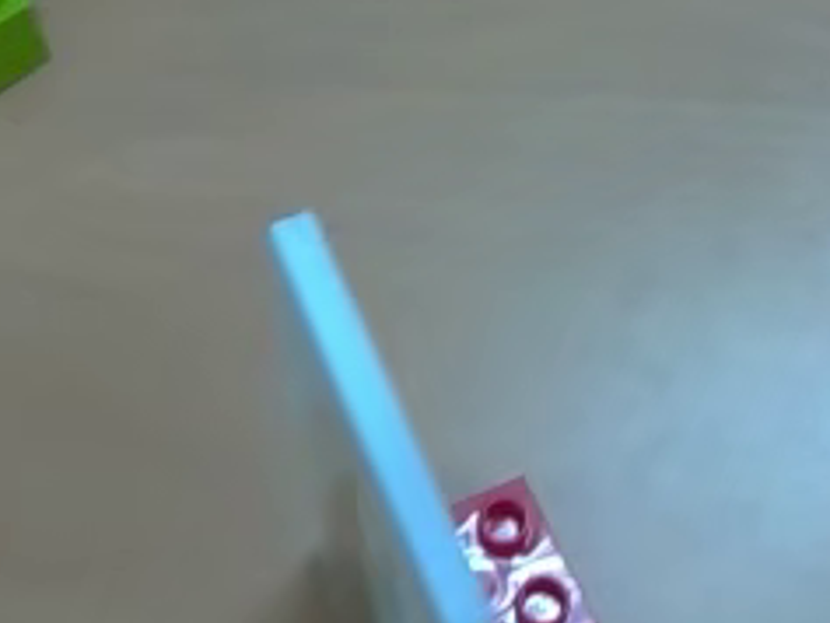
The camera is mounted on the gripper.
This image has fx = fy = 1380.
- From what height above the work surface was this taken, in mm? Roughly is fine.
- 263 mm
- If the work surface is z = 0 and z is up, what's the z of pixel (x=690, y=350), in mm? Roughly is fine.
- 0 mm
